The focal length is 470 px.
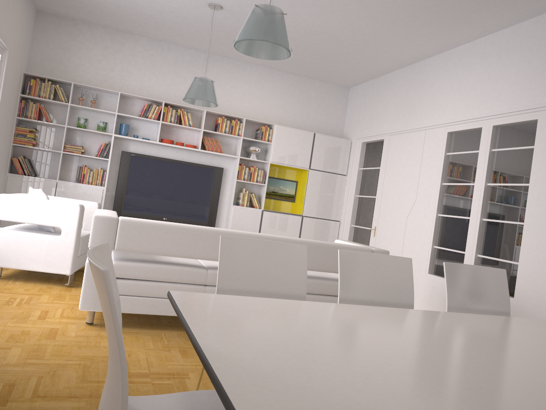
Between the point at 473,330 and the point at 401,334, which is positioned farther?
the point at 473,330

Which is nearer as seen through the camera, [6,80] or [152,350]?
[152,350]

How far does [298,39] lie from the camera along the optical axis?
6.75 m

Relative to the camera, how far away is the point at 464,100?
589 centimetres

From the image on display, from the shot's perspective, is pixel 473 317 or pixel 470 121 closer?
pixel 473 317

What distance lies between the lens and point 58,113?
23.6 ft

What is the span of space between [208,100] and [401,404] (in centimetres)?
513

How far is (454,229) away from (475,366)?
468cm

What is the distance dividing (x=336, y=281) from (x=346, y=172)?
4.47 m

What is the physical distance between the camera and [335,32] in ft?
20.6

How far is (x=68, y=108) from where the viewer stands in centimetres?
698

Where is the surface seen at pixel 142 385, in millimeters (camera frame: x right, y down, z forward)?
(-737, 1073, 2673)

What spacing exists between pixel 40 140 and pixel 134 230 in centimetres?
438

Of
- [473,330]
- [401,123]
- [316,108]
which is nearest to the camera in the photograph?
[473,330]

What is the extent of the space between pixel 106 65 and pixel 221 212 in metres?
2.97

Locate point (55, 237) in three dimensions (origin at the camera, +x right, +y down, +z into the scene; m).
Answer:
(-2.16, 0.42, 4.69)

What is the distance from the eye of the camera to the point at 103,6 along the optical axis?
658cm

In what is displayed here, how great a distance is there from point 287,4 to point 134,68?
312 centimetres

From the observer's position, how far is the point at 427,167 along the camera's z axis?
6379 millimetres

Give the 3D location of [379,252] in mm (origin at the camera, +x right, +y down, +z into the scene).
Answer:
(988, 528, 4371)

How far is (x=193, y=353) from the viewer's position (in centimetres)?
332

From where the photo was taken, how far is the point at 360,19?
5753 mm

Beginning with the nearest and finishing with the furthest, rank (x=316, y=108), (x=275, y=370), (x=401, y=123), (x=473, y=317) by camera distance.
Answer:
(x=275, y=370)
(x=473, y=317)
(x=401, y=123)
(x=316, y=108)
